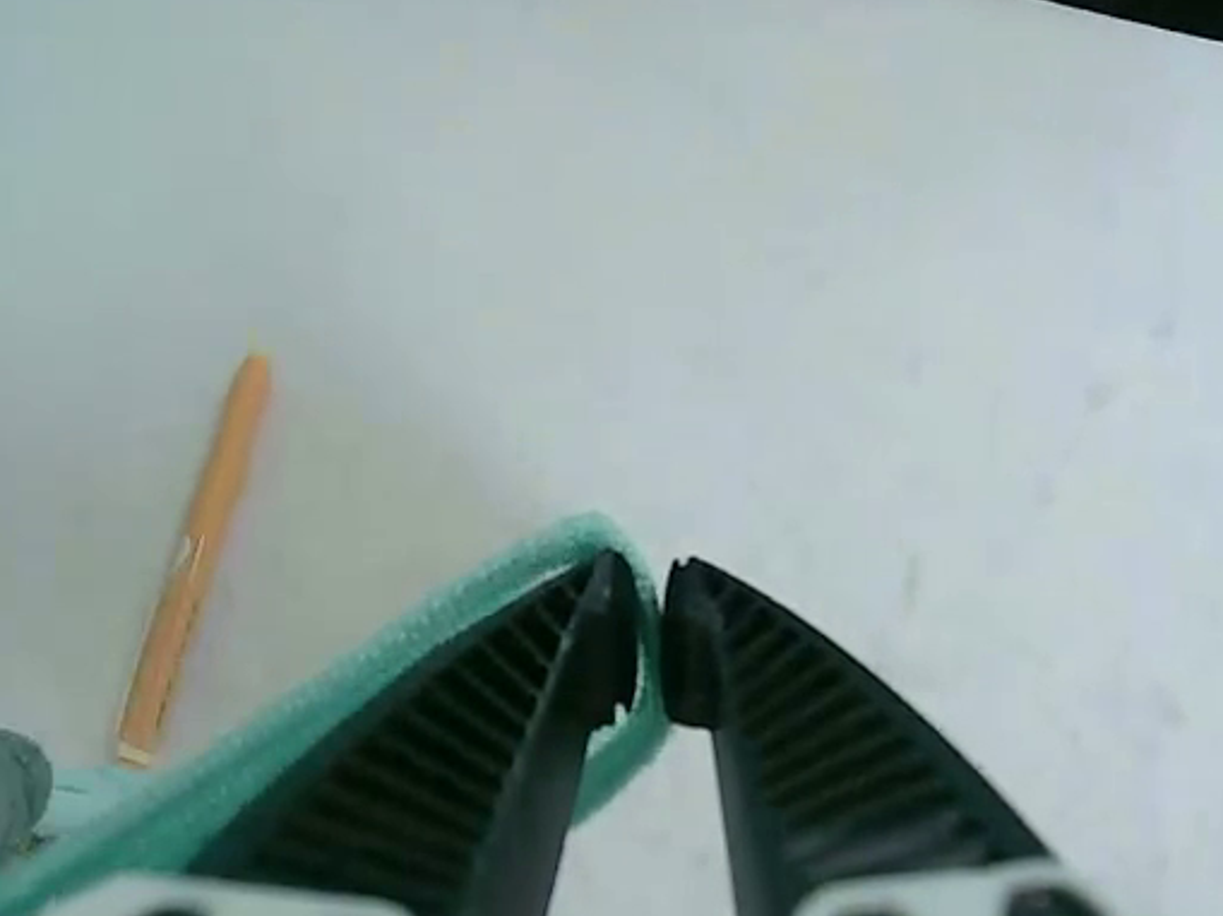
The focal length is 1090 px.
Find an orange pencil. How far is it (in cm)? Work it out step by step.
Location: (219, 489)
Opposite edges: (127, 766), (261, 359)
Apparent span = sqrt((261 - 127)^2 + (766 - 359)^2) = 428 px
Real span: about 12.8 cm
Distance = focal length * real span / apparent span = 1090 * 12.8 / 428 = 32.6 cm
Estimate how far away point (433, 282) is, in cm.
36.9
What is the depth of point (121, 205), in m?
0.381
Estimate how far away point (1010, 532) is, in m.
0.336
